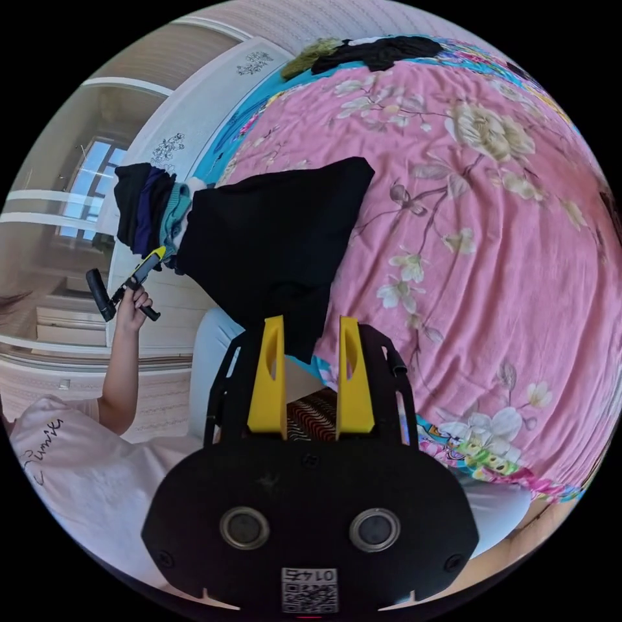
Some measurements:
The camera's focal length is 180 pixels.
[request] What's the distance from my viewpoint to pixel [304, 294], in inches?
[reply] The camera is 9.1 inches from pixel [304, 294].
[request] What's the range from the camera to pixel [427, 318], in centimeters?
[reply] Close to 16.9 centimeters.
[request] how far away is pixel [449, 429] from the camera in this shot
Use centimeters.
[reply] 15.7 centimeters from the camera.
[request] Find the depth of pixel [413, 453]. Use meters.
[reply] Around 0.043 meters.
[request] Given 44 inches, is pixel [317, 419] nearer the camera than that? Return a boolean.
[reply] true
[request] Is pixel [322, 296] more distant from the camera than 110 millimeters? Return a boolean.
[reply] true
